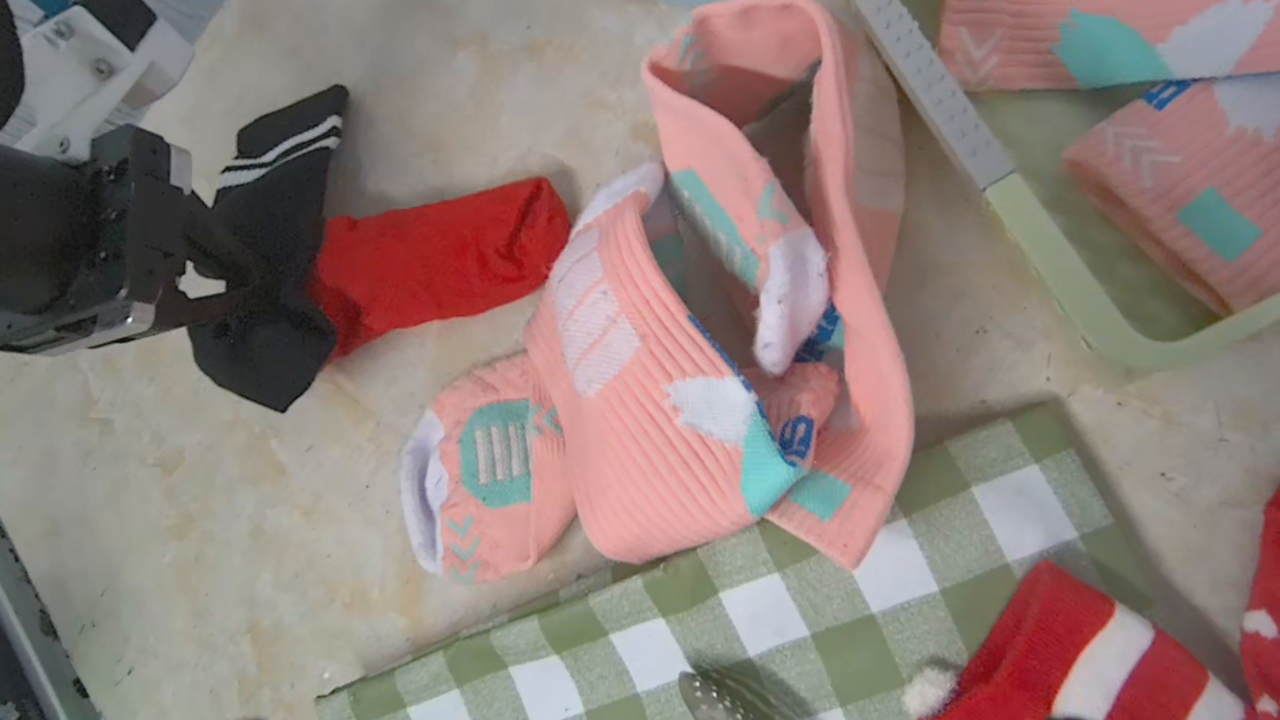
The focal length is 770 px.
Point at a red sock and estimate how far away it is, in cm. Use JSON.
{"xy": [455, 259], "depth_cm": 37.7}
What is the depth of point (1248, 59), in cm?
25.9
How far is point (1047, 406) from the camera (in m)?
0.27
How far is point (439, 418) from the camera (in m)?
0.35
